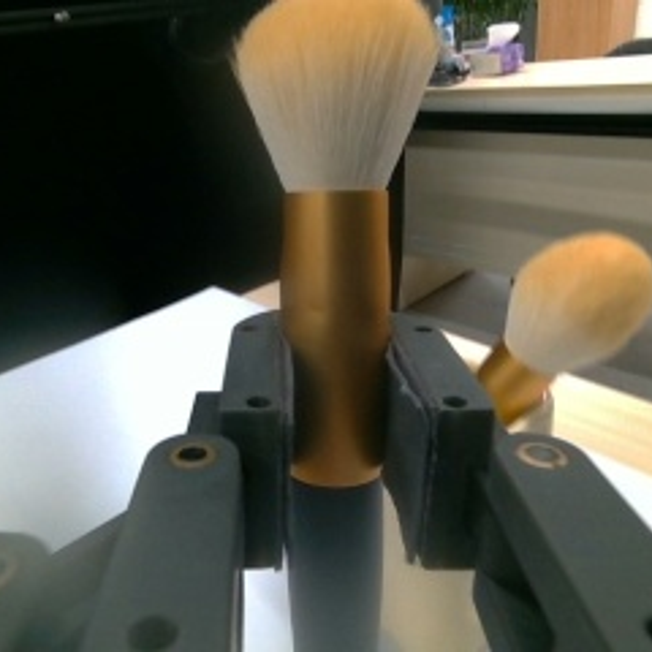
How long is the gold ferrule at (338, 259) in reality? Tell me briefly.
=> It's 4.3 cm long.
Tell me the width of the gold ferrule at (338, 259) in the real world. Tell me briefly.
=> Close to 1.5 cm.
Estimate how far the makeup brush at (582, 302) lies from the gold ferrule at (338, 259) in the physical scene. Tell me briefly.
=> Around 14.5 cm, point to point.
